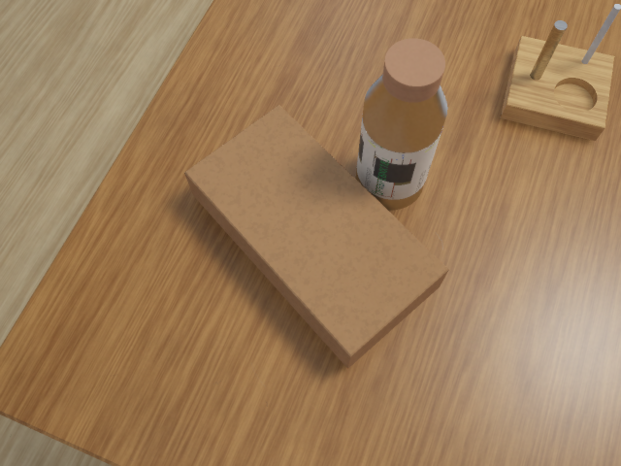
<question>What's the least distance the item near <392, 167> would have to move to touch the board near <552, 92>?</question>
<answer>approximately 2.8 inches</answer>
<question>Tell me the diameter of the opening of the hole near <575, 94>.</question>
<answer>approximately 1.1 inches</answer>
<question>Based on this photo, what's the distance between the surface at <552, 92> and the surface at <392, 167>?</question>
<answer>approximately 5.8 inches</answer>
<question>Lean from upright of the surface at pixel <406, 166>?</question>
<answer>approximately 0°</answer>
